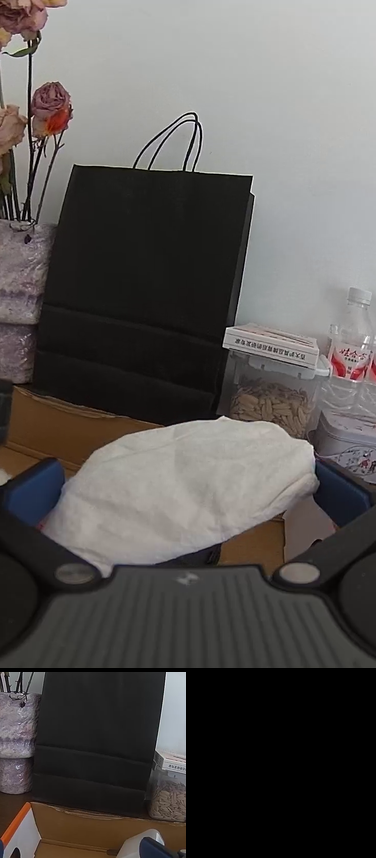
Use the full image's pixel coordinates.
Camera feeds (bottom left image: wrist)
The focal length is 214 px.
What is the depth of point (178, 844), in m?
0.317
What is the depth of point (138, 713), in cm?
39.6
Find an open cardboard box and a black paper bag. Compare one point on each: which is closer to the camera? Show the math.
Open cardboard box: at (87, 824), depth ≈ 32.2 cm
Black paper bag: at (98, 732), depth ≈ 42.6 cm
Depths: 32.2 < 42.6
Closer to the camera: open cardboard box
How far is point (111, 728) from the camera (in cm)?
41.8
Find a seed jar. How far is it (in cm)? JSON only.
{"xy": [170, 801], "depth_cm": 43.9}
